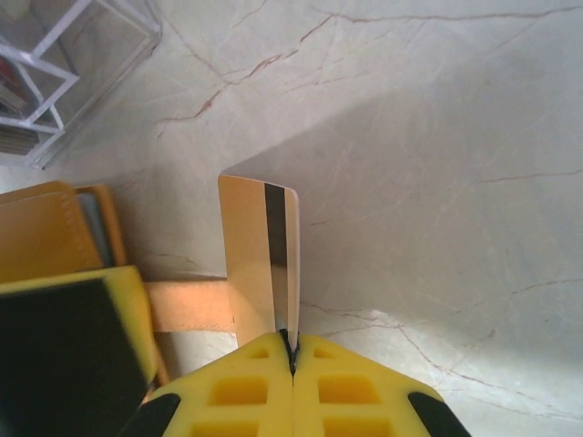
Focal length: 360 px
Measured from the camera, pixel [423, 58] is 8.3 cm away.
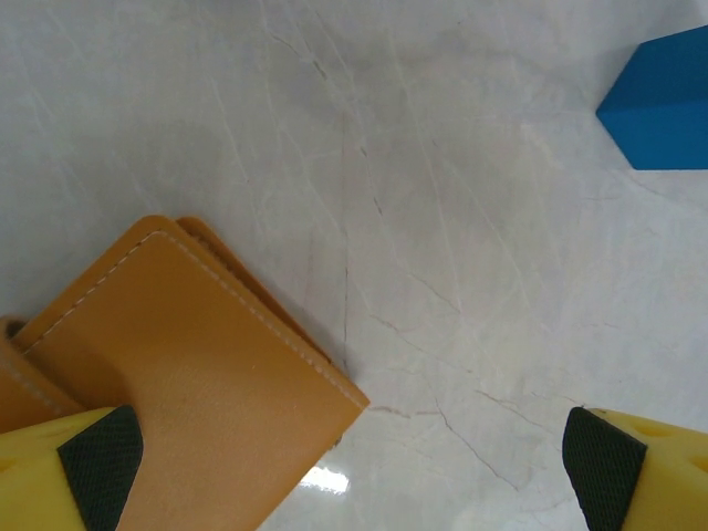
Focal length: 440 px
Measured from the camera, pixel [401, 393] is 14.1 cm away.
